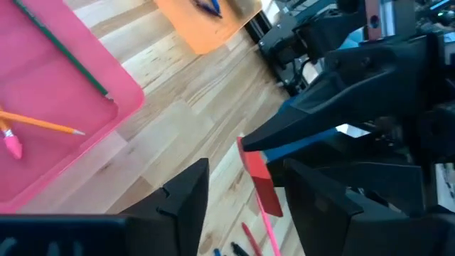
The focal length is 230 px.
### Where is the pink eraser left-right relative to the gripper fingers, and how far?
9.5 inches left

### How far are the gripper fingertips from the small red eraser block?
0.6 inches

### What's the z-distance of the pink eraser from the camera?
9.5 inches

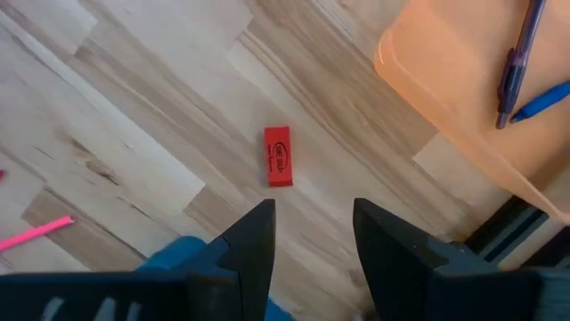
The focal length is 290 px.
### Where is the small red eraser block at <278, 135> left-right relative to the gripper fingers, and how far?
0.8 inches left

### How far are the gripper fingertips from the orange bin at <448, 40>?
7.7 inches

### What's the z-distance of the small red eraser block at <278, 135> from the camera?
9.1 inches

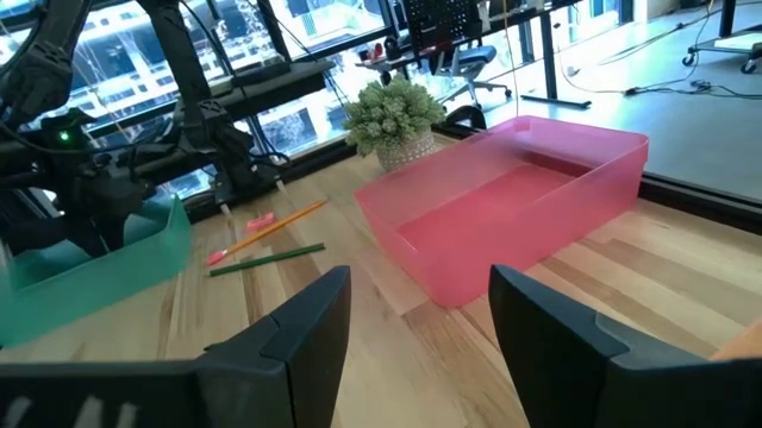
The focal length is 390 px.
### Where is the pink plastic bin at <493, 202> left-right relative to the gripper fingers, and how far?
4.6 inches right

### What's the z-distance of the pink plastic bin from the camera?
18.5 inches

